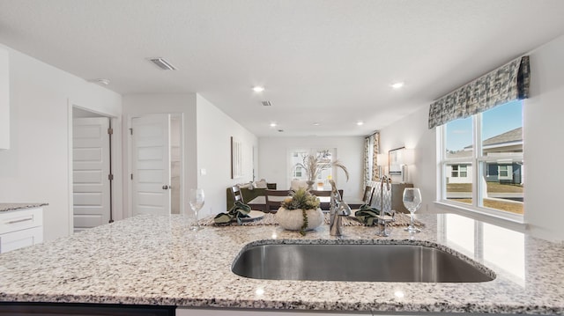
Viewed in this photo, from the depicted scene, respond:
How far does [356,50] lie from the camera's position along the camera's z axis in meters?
2.53

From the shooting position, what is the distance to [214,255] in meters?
1.02

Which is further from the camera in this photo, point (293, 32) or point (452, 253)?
point (293, 32)

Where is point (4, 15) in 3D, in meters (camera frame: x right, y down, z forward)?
(-1.90, -0.98, 1.95)

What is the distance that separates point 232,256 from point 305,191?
521 mm

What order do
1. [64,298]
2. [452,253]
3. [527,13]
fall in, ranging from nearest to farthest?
[64,298]
[452,253]
[527,13]

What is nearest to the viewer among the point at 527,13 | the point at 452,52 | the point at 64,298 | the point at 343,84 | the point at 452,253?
the point at 64,298

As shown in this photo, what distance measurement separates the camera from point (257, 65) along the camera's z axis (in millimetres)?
2910

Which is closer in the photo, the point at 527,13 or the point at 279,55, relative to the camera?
the point at 527,13

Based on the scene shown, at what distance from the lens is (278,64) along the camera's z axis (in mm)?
2875

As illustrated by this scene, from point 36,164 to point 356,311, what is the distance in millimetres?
3343

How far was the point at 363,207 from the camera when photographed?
1.66 metres

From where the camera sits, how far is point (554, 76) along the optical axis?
7.89 feet

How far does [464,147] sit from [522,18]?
7.80 feet

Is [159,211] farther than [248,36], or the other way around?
[159,211]

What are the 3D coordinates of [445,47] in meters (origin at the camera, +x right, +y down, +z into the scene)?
(1.42, -0.96, 2.47)

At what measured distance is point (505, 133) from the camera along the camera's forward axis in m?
3.22

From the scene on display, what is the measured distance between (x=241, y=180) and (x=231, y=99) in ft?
10.5

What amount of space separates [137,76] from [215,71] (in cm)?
95

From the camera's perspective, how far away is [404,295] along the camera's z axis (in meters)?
0.72

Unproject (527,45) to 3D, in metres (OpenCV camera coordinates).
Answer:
(2.13, -0.98, 2.47)

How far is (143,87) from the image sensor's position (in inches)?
148

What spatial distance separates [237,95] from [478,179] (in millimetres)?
3435
